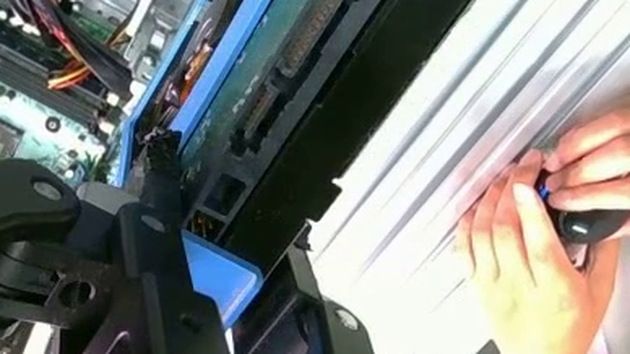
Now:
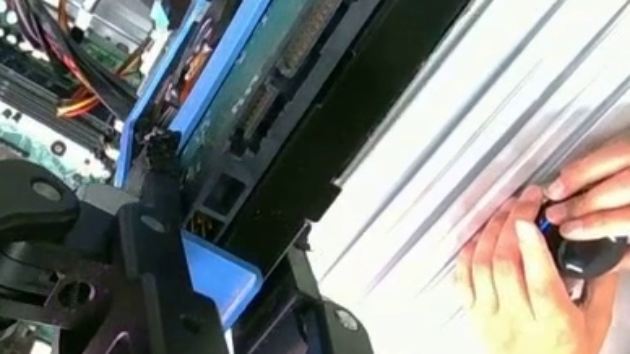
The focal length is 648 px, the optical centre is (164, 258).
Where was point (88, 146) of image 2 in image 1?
[82, 121]
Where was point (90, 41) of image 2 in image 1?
[81, 15]
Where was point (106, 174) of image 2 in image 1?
[101, 150]
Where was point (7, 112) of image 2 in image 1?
[0, 89]
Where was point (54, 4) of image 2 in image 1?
out of view
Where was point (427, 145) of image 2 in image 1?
[424, 113]
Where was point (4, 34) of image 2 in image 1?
out of view
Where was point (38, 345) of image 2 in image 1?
[38, 325]
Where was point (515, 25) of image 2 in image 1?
out of view
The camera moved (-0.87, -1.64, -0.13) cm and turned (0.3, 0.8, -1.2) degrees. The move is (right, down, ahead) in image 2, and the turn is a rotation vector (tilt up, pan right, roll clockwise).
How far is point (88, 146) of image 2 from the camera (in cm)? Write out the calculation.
Match in image 1: (82, 121)
Lens distortion: small
Corrected for the turn = (82, 121) rotated by (-0.3, -0.8, 1.2) degrees = (76, 123)
Shift in y = 123 - 146 = -23 px
Pixels from centre = 123 - 258 = -135 px
Depth = (focal length · move down - pixels from centre · move ahead) / shift = (648 · (-1.64) - (-135) · (-0.13)) / (-23) = (-1062.72 - 17.55) / (-23) = -1080.27 / (-23) = 47.0 cm
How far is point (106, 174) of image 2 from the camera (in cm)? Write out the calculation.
Match in image 1: (101, 150)
Lens distortion: small
Corrected for the turn = (101, 150) rotated by (-0.3, -0.8, 1.2) degrees = (94, 152)
Shift in y = 152 - 174 = -22 px
Pixels from centre = 152 - 258 = -106 px
Depth = (focal length · move down - pixels from centre · move ahead) / shift = (648 · (-1.64) - (-106) · (-0.13)) / (-22) = (-1062.72 - 13.78) / (-22) = -1076.5 / (-22) = 48.9 cm
